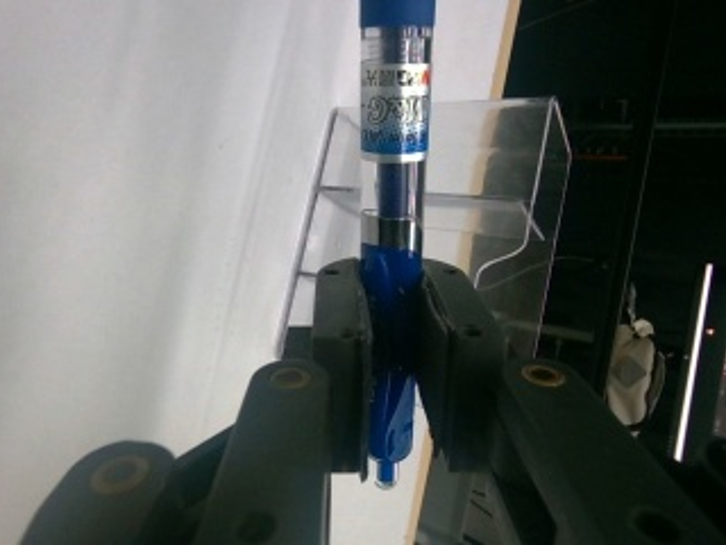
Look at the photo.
the pen at (391, 282) vs pixel (629, 53) nearer - the pen at (391, 282)
pixel (681, 239) distance from lens - 163.8 centimetres
camera proximity pixel (107, 153) vs pixel (357, 166) - pixel (107, 153)
camera-nearest of pixel (150, 137) and pixel (53, 221) - pixel (53, 221)
camera depth of pixel (566, 330) - 157.5 centimetres
true distance pixel (107, 153) to the pen at (391, 282) - 10.1 centimetres
